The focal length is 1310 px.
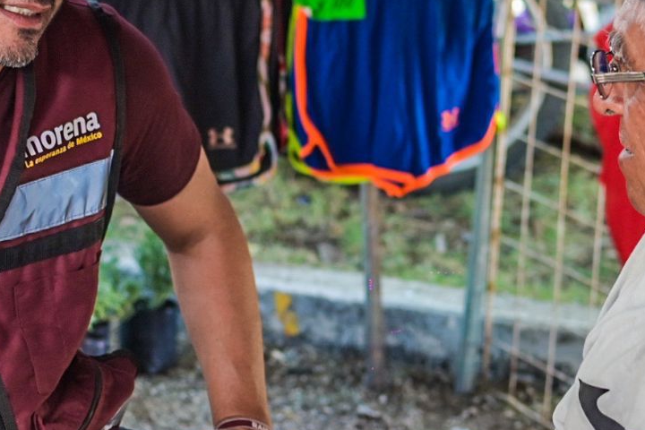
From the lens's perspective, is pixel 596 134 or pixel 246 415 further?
pixel 596 134

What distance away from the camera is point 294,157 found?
4.13 meters

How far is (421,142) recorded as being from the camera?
417 cm

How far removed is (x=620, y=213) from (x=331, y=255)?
2068mm

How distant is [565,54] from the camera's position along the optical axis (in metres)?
6.97

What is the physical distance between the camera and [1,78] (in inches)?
85.4

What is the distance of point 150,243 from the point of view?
4.72 metres

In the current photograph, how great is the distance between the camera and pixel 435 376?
486 cm

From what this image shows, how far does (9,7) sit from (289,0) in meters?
1.97

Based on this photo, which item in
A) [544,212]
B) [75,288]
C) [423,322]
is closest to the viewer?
[75,288]

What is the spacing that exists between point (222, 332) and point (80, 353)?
30 cm

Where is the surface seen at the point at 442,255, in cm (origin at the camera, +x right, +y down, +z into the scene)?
(53, 18, 577)

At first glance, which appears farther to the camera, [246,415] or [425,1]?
[425,1]

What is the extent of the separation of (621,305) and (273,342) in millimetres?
3314

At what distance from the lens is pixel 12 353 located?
83.3 inches

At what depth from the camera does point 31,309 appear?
215 cm

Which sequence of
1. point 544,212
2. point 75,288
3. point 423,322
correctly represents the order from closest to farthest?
1. point 75,288
2. point 423,322
3. point 544,212

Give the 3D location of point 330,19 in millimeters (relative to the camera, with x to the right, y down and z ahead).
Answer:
(22, -594, 3996)

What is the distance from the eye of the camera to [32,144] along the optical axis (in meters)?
2.15

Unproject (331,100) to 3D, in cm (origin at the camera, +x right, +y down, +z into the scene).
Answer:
(3, -36, 409)

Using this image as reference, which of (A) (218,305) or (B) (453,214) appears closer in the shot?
(A) (218,305)

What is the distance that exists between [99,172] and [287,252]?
3.44 meters

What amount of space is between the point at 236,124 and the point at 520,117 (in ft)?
8.09
